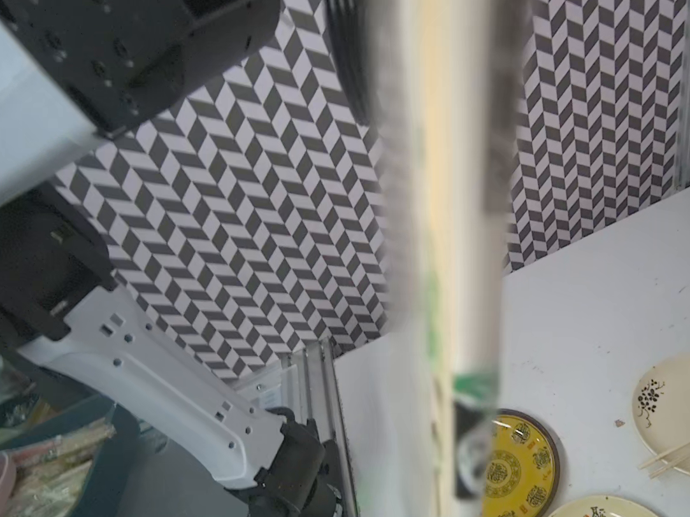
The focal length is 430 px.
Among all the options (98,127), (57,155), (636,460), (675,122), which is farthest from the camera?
(675,122)

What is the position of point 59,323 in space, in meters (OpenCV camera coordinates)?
(-0.188, 0.045, 0.341)

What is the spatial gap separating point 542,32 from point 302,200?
1.255ft

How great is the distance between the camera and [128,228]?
629 millimetres

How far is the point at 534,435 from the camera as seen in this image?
441 mm

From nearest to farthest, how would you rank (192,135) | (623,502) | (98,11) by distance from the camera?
1. (98,11)
2. (623,502)
3. (192,135)

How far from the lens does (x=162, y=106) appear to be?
0.18m

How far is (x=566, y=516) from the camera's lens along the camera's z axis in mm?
365

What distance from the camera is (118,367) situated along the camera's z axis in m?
0.36

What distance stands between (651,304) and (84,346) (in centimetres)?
63.5

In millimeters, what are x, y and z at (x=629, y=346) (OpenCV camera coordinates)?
(373, 104, 488)

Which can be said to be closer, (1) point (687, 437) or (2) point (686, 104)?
(1) point (687, 437)

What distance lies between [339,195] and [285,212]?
0.08m

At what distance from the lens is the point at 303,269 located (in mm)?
681

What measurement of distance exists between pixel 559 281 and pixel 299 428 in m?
0.45

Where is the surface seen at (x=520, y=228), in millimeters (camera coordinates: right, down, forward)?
(299, -49, 686)

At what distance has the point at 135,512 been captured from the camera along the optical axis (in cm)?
63.4

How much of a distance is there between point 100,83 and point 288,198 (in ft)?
1.48

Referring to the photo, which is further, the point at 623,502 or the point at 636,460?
the point at 636,460

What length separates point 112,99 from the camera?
0.18 meters

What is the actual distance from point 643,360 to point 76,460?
794 mm

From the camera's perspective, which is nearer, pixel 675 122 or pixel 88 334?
pixel 88 334

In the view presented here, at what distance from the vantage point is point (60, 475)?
0.67m
